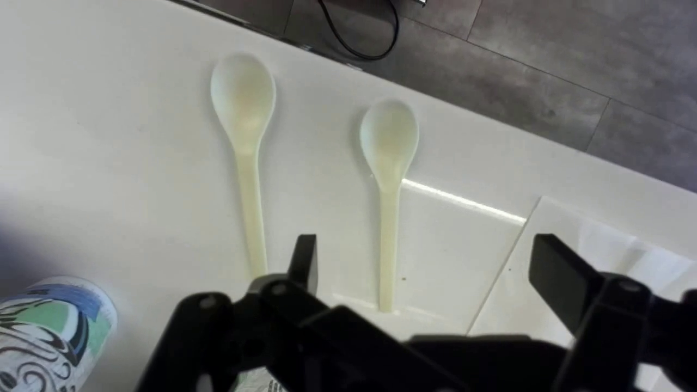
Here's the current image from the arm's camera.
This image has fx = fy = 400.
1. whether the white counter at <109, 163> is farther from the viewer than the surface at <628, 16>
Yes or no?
No
